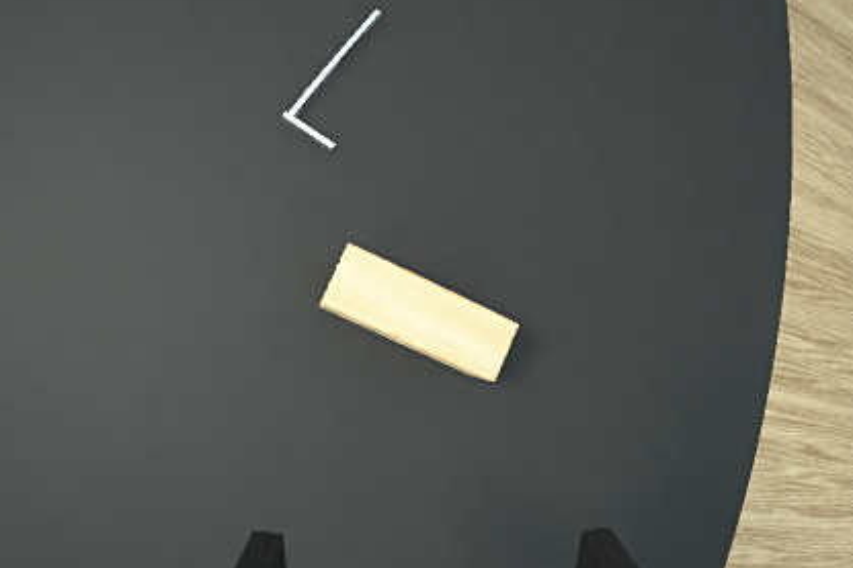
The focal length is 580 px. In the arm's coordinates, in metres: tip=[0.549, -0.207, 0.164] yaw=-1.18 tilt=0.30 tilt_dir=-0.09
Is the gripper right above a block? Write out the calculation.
Block: at (419, 314)
Spot straight below the gripper: (364, 435)
Offset right in the image ~ 0.017 m
Offset up in the image ~ 0.054 m
Image right, in the arm's axes = (cos(yaw), sin(yaw)) = (cos(-1.18), sin(-1.18)) = (0.381, -0.925)
Image up, in the arm's axes = (-sin(yaw), cos(yaw)) = (0.925, 0.381)
Move = offset right * image right + offset up * image up = 0.017 * (0.381, -0.925) + 0.054 * (0.925, 0.381) = (0.056, 0.005) m
New position = tip + move = (0.549, -0.207) + (0.056, 0.005) = (0.605, -0.202) m
Length of the move = sqrt(0.056**2 + 0.005**2) = 0.056 m
Lined up (within 0.02 m)? 0.056 >= 0.02, so no
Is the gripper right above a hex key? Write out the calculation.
Hex key: at (320, 80)
Spot straight below the gripper: (364, 435)
Offset right in the image ~ -0.022 m
Offset up in the image ~ 0.162 m
Image right, in the arm's axes = (cos(yaw), sin(yaw)) = (cos(-1.18), sin(-1.18)) = (0.381, -0.925)
Image up, in the arm's axes = (-sin(yaw), cos(yaw)) = (0.925, 0.381)
Move = offset right * image right + offset up * image up = -0.022 * (0.381, -0.925) + 0.162 * (0.925, 0.381) = (0.141, 0.082) m
New position = tip + move = (0.549, -0.207) + (0.141, 0.082) = (0.690, -0.125) m
Length of the move = sqrt(0.141**2 + 0.082**2) = 0.163 m
Lined up (within 0.02 m)? 0.163 >= 0.02, so no
